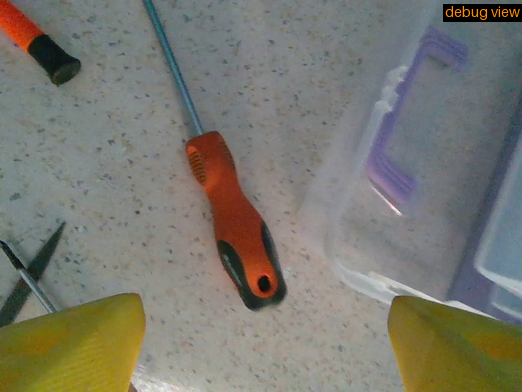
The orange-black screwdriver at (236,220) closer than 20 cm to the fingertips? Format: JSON {"estimate": true}
